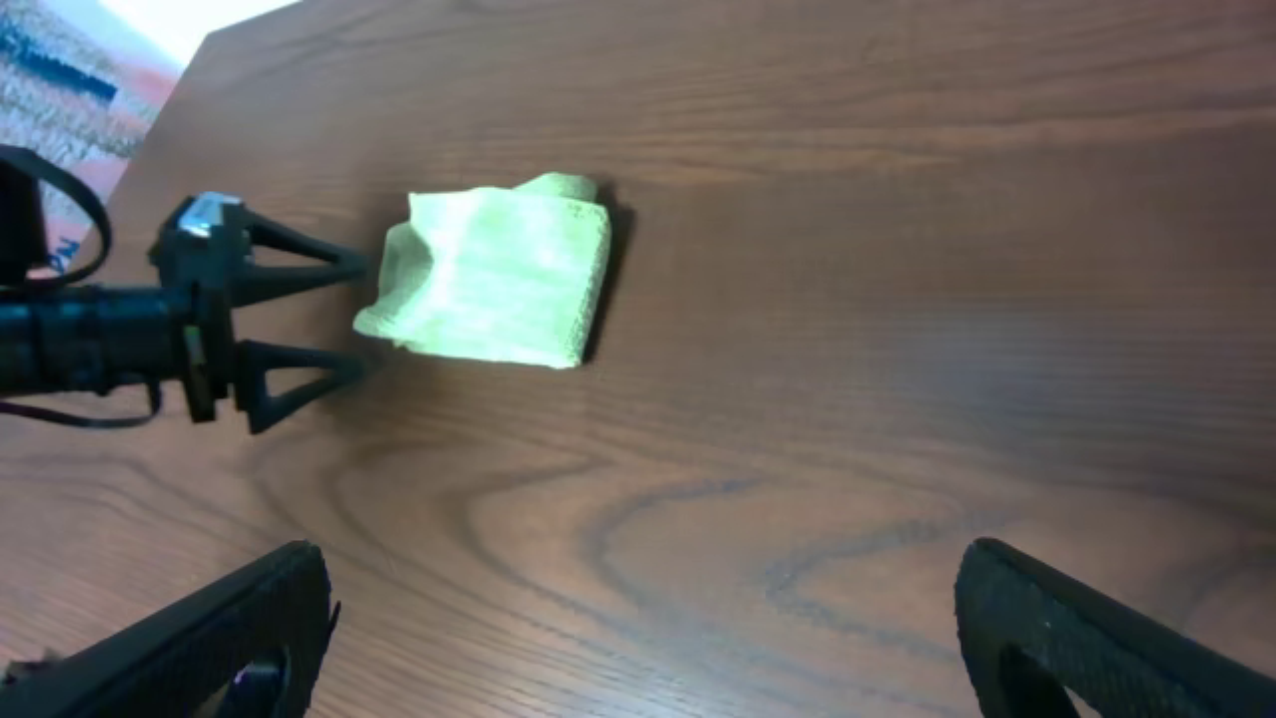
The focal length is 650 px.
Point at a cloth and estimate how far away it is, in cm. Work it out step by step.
Location: (493, 262)
Edges: (474, 357), (492, 188)
Apparent size = √((492 − 474)² + (357 − 188)²) = 170 px
Real size ≈ 10.7 cm
Distance from the camera = focal length × real size ÷ apparent size = 650 × 10.7 ÷ 170 = 40.9 cm
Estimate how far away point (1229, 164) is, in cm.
28.1
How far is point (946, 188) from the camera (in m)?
0.333
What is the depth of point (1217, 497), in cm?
23.8
